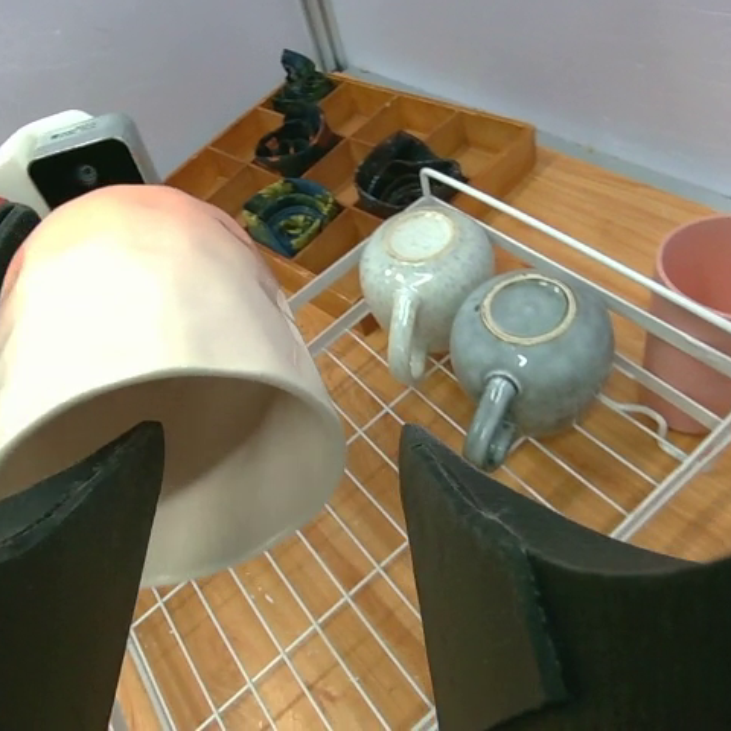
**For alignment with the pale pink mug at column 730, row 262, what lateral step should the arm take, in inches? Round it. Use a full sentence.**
The side-to-side move that centers the gripper on the pale pink mug at column 730, row 262 is 11 in right.

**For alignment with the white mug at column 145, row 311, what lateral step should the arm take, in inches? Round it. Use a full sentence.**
The side-to-side move that centers the gripper on the white mug at column 145, row 311 is 1 in left.

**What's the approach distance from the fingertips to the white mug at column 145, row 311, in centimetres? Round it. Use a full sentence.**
In the pointing direction, the distance still to close between the jaws and the white mug at column 145, row 311 is 1 cm.

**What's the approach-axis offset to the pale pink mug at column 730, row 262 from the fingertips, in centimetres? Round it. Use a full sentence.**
Moving straight along its axis, the tool tip reaches the level of the pale pink mug at column 730, row 262 after 20 cm.

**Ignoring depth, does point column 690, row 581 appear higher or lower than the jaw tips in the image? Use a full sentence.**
In the image, point column 690, row 581 appears lower than the jaw tips.

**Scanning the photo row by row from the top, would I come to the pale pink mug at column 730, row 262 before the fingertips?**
Yes.

